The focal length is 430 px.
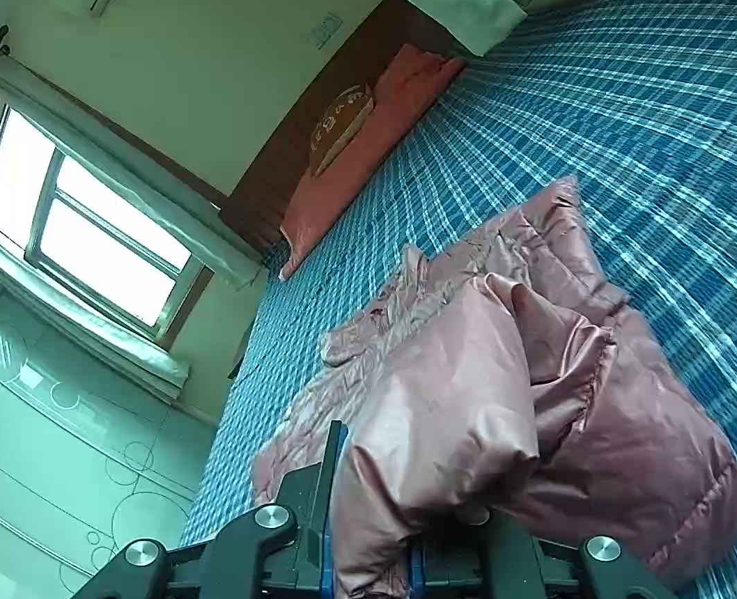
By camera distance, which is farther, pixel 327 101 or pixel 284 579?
pixel 327 101

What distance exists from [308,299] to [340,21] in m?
1.337

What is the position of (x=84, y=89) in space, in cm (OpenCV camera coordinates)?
(-148.5, -113.2, 169.7)

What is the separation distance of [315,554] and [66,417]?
2746 millimetres

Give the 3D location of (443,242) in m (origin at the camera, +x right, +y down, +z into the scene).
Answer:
(0.101, -0.077, 0.572)

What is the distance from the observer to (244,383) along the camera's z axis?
3.806 feet

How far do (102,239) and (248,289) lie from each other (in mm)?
1051

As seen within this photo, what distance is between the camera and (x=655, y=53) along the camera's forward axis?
0.355m

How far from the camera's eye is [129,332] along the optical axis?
94.30 inches

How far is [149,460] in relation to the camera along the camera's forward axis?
7.354 ft

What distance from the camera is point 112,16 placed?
151.4 cm

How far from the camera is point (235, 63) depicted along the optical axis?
67.05 inches

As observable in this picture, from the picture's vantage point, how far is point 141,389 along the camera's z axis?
254.6 cm

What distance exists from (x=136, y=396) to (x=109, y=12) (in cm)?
232.0

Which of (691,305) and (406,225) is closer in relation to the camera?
(691,305)

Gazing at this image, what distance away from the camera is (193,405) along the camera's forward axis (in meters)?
2.682

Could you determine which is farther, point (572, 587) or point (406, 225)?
point (406, 225)

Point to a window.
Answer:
(88, 237)
